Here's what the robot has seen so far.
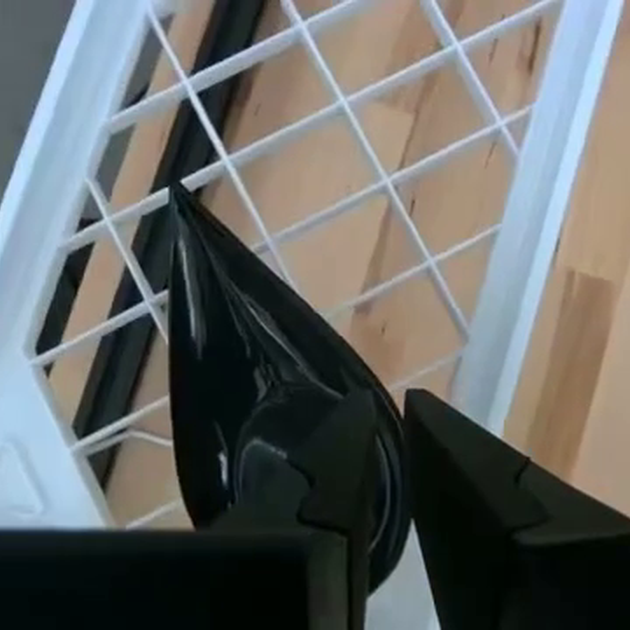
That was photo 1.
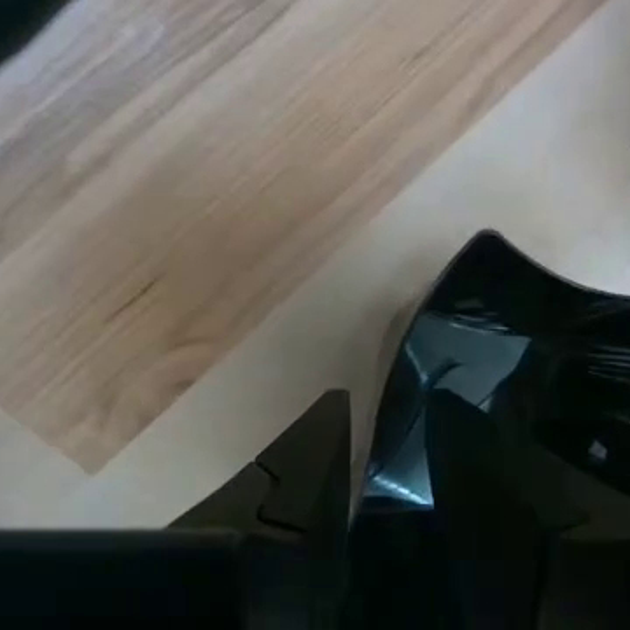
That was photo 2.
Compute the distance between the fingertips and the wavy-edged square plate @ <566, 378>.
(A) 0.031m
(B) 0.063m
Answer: B
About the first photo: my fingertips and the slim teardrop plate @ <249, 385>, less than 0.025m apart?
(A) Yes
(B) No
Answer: B
